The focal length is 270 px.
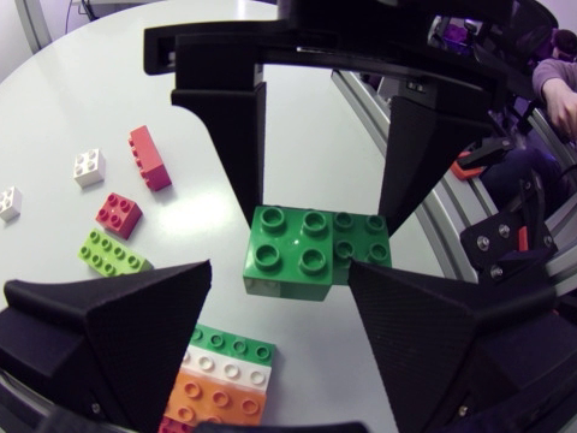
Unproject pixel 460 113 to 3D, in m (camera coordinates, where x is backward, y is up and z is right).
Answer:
(-0.087, 0.039, 0.069)

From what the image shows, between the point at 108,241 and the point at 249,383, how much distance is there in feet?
0.50

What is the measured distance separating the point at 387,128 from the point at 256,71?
0.22 metres

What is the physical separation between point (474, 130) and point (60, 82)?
22.99 inches

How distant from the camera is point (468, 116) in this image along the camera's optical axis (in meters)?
0.09

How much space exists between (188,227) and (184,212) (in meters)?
0.02

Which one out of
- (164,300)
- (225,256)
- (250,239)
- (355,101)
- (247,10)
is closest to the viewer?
(164,300)

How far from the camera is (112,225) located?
0.649 ft

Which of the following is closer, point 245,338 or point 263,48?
point 263,48

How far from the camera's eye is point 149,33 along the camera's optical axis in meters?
0.08

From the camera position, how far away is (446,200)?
221mm

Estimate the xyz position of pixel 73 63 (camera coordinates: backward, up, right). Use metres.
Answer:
(-0.355, 0.299, -0.432)

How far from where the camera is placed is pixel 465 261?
0.20 meters

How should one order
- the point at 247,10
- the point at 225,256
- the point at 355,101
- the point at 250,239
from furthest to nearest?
the point at 247,10, the point at 355,101, the point at 225,256, the point at 250,239

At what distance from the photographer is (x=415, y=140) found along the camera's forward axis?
103 millimetres

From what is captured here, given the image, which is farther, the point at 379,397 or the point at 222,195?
the point at 222,195

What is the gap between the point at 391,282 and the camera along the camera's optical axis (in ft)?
0.28

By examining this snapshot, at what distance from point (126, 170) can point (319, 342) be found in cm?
24.6

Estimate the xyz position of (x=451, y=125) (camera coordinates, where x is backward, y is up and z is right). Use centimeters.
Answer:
(-8.7, 3.3, 6.3)

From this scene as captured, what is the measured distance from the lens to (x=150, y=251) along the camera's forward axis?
0.694ft

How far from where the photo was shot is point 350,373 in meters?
0.18

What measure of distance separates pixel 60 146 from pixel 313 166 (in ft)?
1.06
